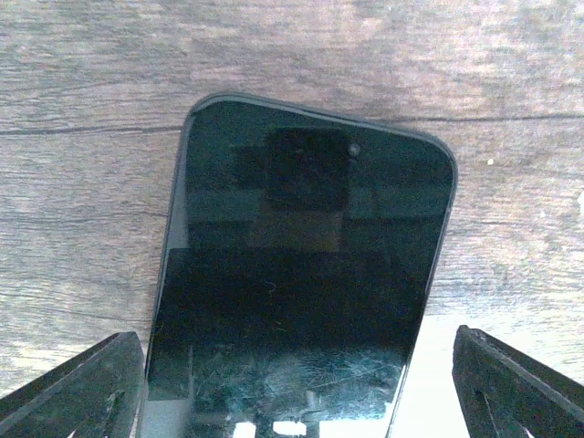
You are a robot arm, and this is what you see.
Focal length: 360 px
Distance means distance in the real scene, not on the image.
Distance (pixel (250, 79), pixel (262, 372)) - 0.079 m
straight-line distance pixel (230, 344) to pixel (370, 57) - 0.086 m
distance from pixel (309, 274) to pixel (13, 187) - 0.083 m
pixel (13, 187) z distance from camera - 0.095 m
